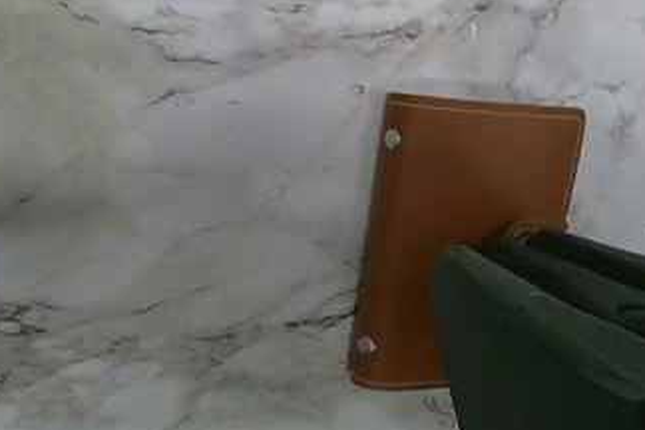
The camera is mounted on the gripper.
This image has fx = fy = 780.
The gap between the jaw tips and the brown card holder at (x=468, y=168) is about 15 centimetres.
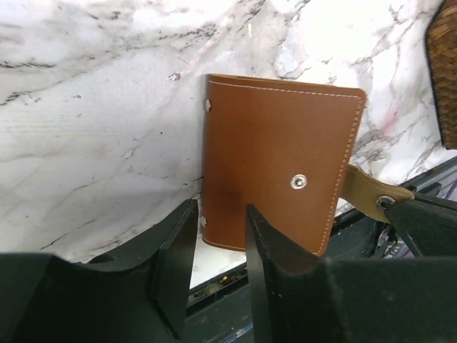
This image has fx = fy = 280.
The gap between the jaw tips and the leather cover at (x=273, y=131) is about 5 centimetres.
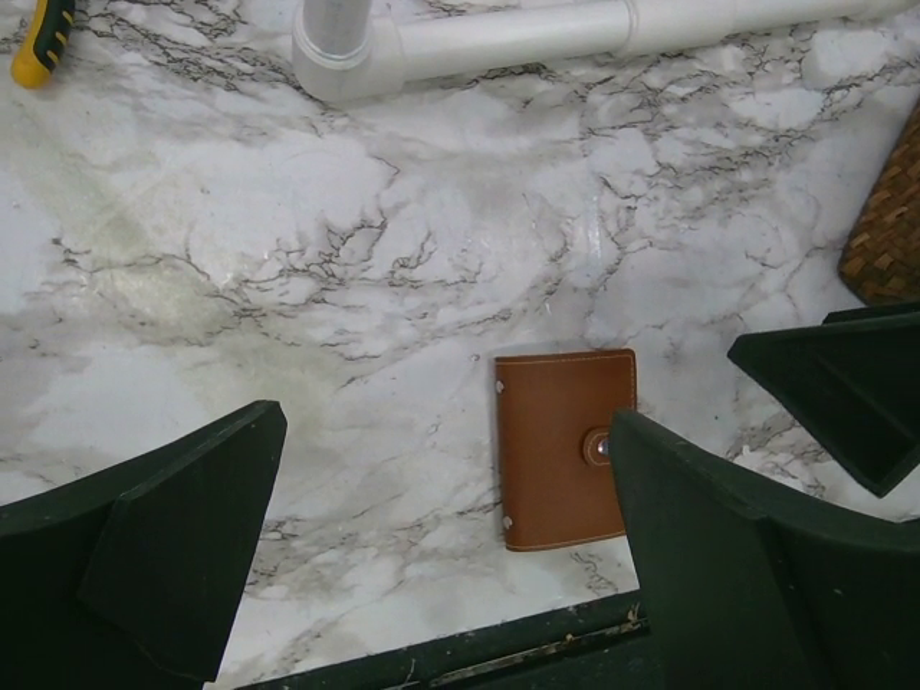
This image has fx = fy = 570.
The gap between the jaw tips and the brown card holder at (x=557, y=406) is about 16 centimetres.
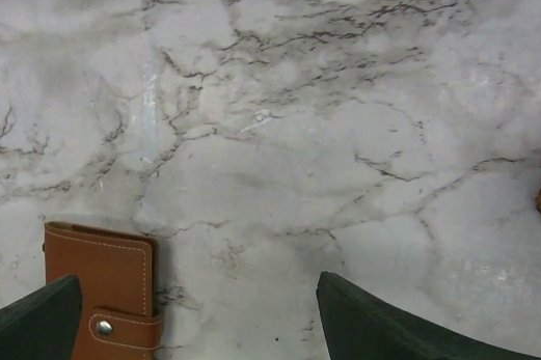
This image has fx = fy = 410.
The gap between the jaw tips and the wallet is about 9 centimetres.
